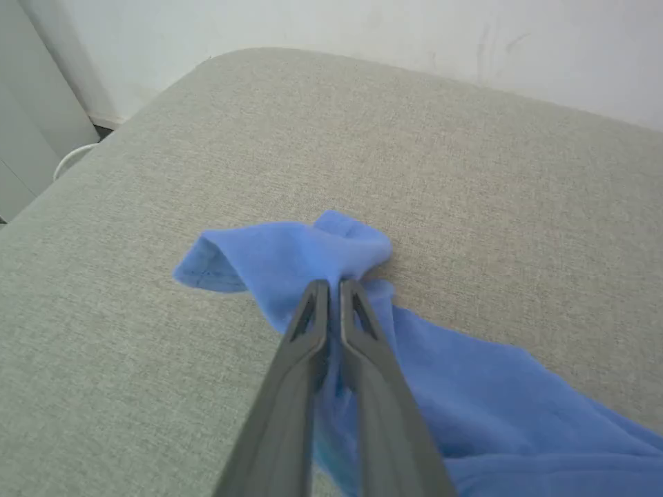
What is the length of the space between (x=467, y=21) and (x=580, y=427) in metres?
0.442

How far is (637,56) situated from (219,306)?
50.2cm

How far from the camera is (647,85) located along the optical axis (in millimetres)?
364

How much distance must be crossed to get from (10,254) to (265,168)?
0.569 ft

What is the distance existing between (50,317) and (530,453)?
244mm

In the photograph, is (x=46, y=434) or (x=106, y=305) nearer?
(x=46, y=434)

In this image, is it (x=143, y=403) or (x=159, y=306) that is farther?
(x=159, y=306)

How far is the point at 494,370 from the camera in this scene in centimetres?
14.5

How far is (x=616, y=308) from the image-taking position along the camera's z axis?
0.556 ft

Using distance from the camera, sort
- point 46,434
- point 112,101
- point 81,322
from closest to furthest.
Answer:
point 46,434
point 81,322
point 112,101

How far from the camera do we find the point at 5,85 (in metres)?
0.595

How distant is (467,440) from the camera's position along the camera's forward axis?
0.422ft

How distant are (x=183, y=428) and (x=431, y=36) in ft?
1.588

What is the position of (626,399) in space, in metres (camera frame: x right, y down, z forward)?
(0.131, 0.067, 0.142)

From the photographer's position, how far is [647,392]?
143mm

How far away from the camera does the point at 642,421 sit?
5.36 inches

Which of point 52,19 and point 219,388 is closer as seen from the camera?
point 219,388

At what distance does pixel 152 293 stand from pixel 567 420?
0.209 meters

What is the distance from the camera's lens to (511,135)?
276 mm

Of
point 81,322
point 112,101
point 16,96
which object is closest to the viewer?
point 81,322

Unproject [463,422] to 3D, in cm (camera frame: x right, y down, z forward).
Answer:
(5.1, 6.7, 13.0)

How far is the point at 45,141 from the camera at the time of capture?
0.701 metres

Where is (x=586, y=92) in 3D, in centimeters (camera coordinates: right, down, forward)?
(31.8, -19.6, 39.7)
